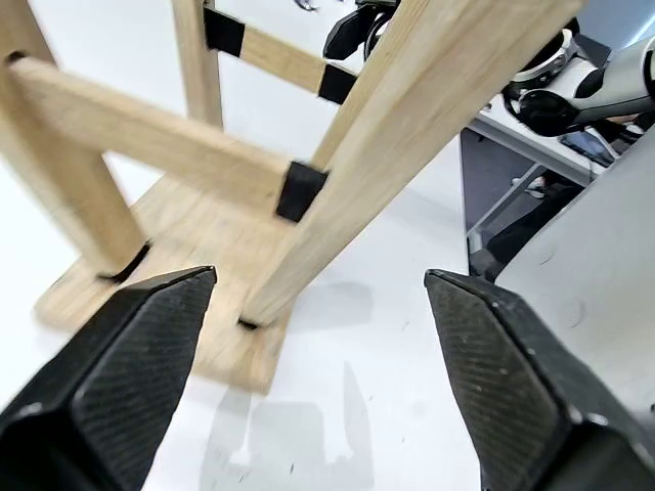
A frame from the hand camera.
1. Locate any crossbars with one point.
(154, 139)
